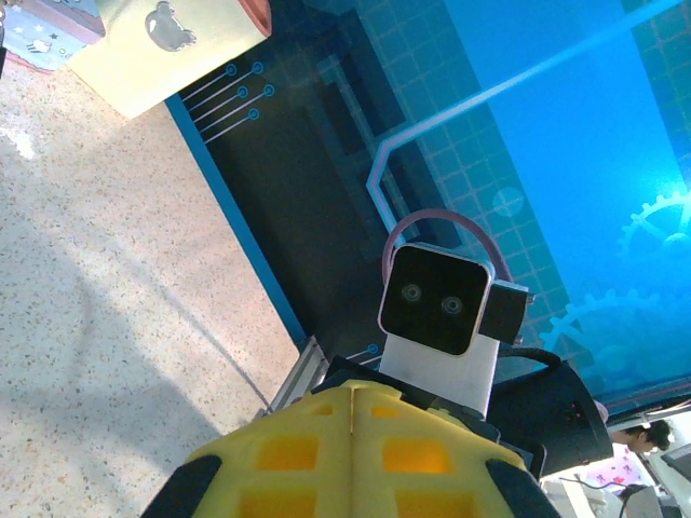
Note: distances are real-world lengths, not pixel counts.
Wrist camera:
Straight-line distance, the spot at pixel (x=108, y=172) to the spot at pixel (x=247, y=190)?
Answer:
Roughly 10.4 inches.
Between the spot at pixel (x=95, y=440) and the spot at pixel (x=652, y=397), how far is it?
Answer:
Roughly 29.1 inches.
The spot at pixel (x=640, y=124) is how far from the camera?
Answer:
Roughly 22.0 inches.
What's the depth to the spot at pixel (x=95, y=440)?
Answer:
Roughly 12.3 inches.
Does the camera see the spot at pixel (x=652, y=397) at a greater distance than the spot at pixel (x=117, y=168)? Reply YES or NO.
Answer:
YES.
